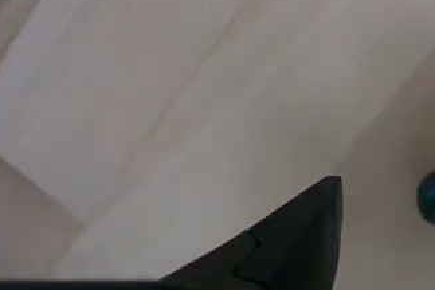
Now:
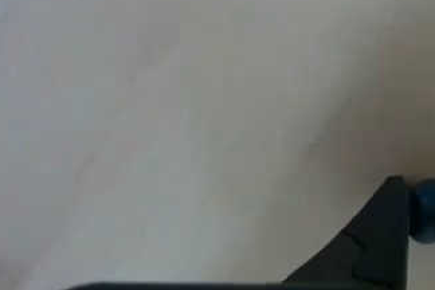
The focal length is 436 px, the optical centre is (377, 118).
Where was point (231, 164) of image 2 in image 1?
[302, 150]
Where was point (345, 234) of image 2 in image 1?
on the gripper
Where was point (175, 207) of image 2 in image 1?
[244, 185]
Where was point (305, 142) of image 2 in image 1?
[374, 137]
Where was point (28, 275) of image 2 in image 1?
[97, 236]
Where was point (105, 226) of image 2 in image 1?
[176, 196]
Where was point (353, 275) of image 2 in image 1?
on the gripper
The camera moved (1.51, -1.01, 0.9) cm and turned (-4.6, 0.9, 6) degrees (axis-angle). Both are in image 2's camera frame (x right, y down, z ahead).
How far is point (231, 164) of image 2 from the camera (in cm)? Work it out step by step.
Same point in image 1: (302, 150)
Lens distortion: small
Without the rotation = (302, 150) rotated by (4.6, -0.9, -6) degrees = (297, 123)
Shift in x = 297 - 231 = 66 px
Pixels from centre = 297 - 377 = -80 px
Depth = (focal length · move right - pixels from centre · move ahead) / shift = (436 · 1.51 - (-80) · 0.9) / 66 = (658.36 - (-72)) / 66 = 730.36 / 66 = 11.1 cm
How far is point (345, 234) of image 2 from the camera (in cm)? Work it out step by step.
Same point in image 1: it moves with the camera, so can't triangulate
Depth by eye ≈ 7.3 cm
